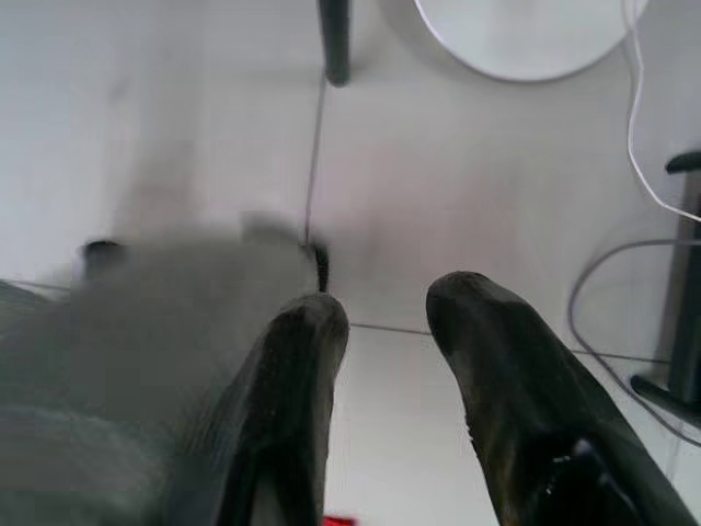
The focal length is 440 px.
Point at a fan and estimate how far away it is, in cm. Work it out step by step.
Location: (527, 33)
Edge pixels: (436, 41), (620, 41)
Size in the image = 620 − 436 = 184 px
Real size ≈ 24.6 cm
Distance = focal length × real size ÷ size in the image = 440 × 24.6 ÷ 184 = 58.8 cm
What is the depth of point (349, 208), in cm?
60.4
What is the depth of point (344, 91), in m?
0.589
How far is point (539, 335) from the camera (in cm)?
6.8
